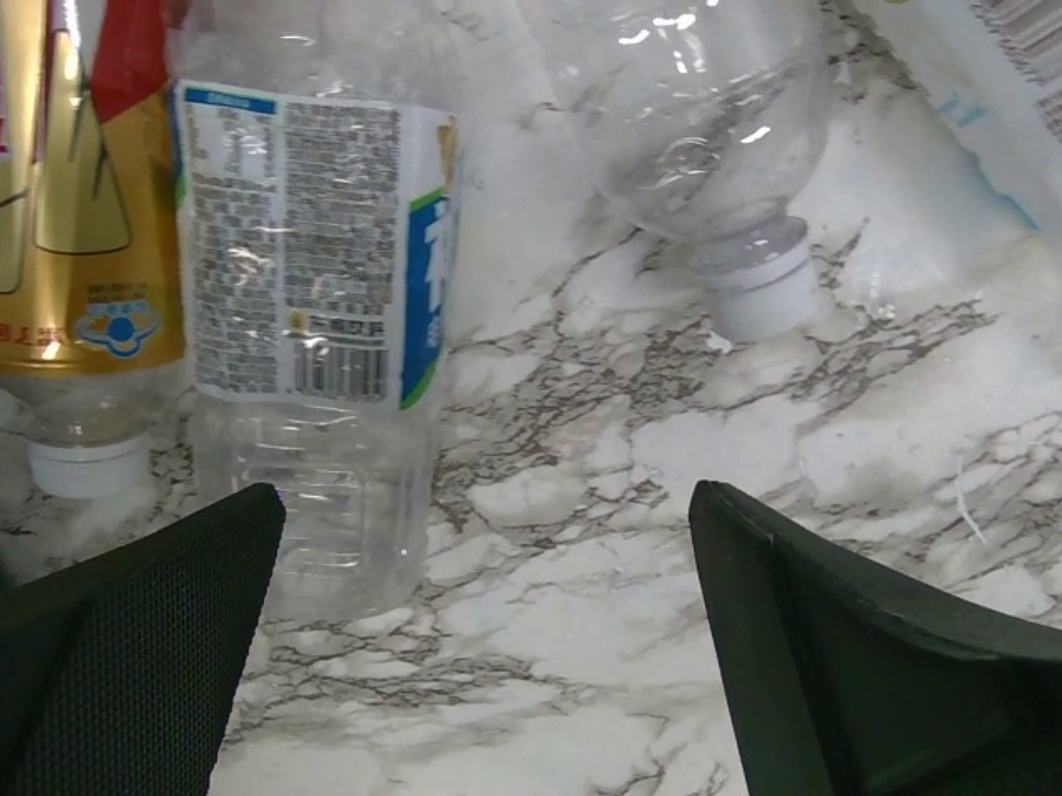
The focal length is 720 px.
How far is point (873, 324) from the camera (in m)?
0.24
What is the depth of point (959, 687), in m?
0.06
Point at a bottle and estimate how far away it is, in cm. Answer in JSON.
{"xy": [319, 82], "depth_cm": 14.8}
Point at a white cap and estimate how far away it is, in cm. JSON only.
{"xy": [80, 473], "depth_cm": 19.6}
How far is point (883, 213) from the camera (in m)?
0.22
